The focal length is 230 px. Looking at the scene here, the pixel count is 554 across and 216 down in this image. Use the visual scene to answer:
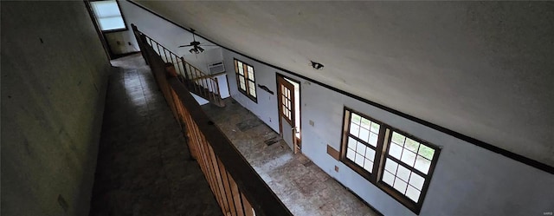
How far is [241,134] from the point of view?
6.88m

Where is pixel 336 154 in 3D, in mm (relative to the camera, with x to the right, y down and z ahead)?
(1195, 942, 4703)

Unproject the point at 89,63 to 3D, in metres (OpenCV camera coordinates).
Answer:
(-2.74, -0.64, 3.41)

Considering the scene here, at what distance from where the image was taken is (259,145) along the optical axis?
6391 mm

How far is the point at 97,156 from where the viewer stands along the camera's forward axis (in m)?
2.21

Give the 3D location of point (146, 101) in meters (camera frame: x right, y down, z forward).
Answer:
(-1.90, -0.09, 3.41)

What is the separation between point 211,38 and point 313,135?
358cm

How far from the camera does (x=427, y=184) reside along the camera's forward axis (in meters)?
3.34

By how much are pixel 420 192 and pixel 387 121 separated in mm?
1191

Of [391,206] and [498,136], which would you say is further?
[391,206]

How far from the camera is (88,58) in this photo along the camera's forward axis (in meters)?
3.48

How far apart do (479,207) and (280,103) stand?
13.9ft

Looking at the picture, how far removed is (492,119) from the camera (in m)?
1.69

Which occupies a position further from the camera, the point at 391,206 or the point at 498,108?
the point at 391,206

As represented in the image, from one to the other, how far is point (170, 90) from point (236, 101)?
6.73 m

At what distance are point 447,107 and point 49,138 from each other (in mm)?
2869

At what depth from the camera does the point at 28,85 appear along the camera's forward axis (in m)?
1.48

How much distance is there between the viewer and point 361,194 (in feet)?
14.7

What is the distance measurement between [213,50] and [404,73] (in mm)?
7267

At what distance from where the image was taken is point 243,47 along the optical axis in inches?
176

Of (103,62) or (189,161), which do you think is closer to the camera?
(189,161)

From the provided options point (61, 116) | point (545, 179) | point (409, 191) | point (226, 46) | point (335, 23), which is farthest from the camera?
point (226, 46)

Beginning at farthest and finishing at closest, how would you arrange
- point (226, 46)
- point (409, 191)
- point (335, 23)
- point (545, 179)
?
point (226, 46) → point (409, 191) → point (545, 179) → point (335, 23)
